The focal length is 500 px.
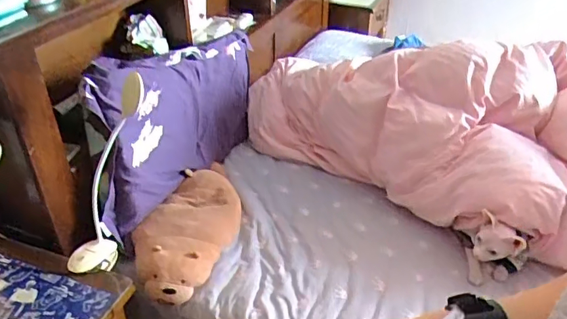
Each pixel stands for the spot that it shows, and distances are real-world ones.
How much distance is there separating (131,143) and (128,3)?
1.181ft

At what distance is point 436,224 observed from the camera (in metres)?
1.275

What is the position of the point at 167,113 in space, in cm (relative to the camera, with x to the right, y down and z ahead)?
(-28.0, -11.0, 119.9)

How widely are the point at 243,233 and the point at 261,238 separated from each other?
48mm

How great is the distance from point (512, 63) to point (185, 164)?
89.2 centimetres

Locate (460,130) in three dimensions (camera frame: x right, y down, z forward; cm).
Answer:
(44.3, -7.3, 124.5)

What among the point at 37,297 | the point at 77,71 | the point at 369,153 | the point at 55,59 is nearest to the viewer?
the point at 37,297

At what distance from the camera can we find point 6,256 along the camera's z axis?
3.342 feet

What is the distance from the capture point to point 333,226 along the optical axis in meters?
1.300

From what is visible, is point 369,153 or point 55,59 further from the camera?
point 369,153

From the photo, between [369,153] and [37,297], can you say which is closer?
[37,297]

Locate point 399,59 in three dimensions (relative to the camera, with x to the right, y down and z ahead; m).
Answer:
(0.318, -0.275, 1.364)

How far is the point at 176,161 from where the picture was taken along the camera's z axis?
1.258 m

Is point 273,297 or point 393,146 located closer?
point 273,297

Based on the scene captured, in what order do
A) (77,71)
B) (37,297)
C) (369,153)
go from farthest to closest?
(369,153) → (77,71) → (37,297)

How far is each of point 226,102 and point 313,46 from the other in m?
0.817

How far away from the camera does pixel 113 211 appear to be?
113.7 cm

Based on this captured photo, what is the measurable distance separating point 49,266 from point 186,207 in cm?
32.6

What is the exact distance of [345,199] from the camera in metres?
1.361

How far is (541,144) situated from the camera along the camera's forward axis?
1.286m

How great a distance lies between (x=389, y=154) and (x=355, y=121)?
16.7cm

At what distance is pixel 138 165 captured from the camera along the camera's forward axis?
3.737 feet

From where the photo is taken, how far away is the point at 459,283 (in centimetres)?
119.2
